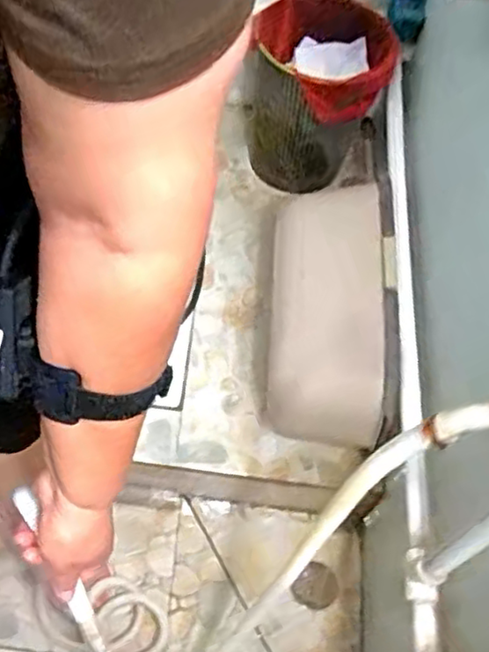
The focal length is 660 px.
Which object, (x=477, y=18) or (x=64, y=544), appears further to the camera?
(x=477, y=18)

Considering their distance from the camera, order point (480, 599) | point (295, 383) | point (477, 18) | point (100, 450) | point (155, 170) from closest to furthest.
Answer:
point (155, 170) < point (100, 450) < point (480, 599) < point (295, 383) < point (477, 18)

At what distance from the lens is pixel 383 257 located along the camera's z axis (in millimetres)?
973

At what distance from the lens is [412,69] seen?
1.238m

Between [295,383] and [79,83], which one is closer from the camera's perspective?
[79,83]

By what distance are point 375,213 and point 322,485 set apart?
400 millimetres

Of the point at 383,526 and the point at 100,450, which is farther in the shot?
the point at 383,526

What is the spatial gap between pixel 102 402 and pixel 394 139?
0.894 meters

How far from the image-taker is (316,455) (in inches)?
39.72

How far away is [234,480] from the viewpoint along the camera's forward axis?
1028 mm

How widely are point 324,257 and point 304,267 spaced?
0.100ft

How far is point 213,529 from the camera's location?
102.8cm

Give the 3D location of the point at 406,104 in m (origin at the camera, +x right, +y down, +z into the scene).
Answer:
(0.263, -0.351, 1.242)

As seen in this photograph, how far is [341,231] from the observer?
101.5 cm

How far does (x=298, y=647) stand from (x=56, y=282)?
830mm

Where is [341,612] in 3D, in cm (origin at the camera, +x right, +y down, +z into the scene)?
(15.0, 44.5, 97.6)

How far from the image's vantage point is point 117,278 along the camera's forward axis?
0.303m

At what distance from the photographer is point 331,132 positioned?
1.277 m

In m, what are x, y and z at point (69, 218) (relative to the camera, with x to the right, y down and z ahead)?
(-0.078, -0.044, 0.299)

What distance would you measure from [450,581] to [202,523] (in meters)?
0.448

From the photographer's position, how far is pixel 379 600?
97.6cm

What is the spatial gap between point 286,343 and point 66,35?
77.7 cm

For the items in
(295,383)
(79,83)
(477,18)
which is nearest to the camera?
(79,83)
